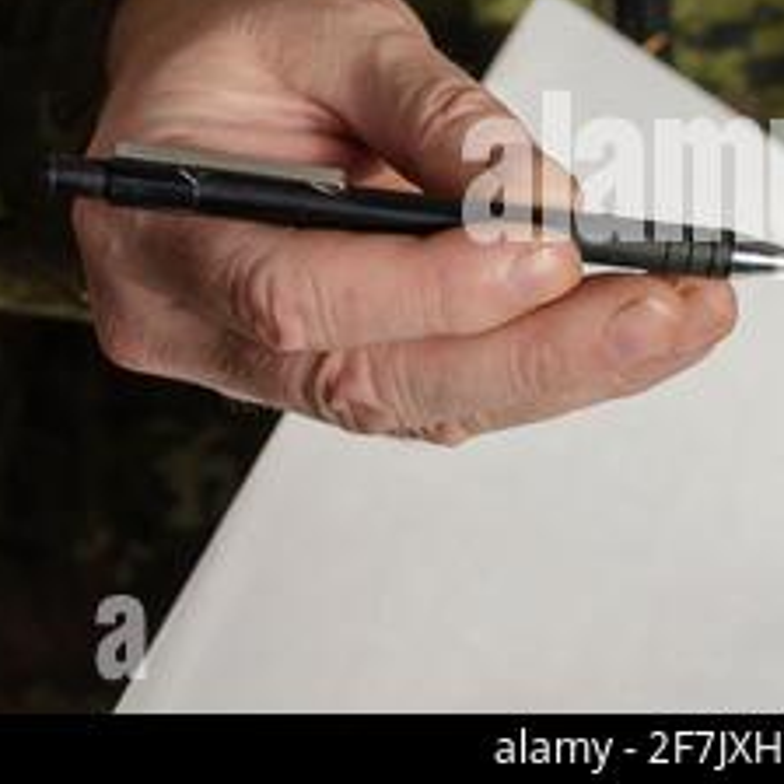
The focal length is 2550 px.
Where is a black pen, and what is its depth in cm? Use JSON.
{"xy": [397, 208], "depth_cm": 42.2}
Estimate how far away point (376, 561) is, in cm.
55.2
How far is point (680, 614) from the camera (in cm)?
58.1
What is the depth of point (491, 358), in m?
0.44
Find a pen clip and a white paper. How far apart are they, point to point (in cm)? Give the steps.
Pen clip: pixel (239, 166), depth ≈ 42.1 cm
White paper: pixel (691, 509), depth ≈ 57.6 cm
Gap in the image plane ≈ 10.7 cm
Depth gap = 57.6 − 42.1 = 15.5 cm
Total distance = √(gap in the image plane² + depth gap²) = √(10.7² + 15.5²) = 18.8 cm
